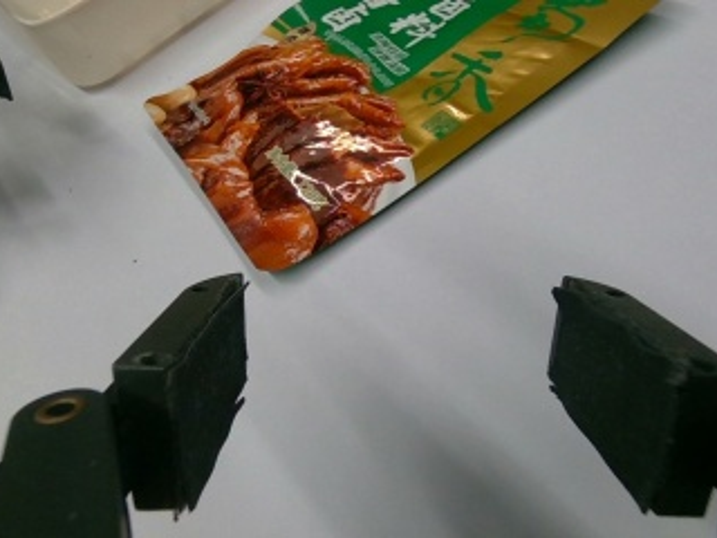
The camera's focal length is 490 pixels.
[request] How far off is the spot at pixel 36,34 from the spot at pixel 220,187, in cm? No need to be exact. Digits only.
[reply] 17
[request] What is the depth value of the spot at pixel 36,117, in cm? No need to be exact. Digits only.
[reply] 32
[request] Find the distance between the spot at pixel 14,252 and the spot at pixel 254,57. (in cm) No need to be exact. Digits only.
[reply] 16
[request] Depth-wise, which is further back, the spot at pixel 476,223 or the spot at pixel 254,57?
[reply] spot at pixel 254,57
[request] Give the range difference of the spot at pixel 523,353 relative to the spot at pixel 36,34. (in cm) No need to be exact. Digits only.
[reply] -13
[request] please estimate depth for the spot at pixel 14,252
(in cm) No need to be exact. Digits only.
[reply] 24
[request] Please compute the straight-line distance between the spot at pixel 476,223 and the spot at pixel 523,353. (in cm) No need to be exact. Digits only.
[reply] 5
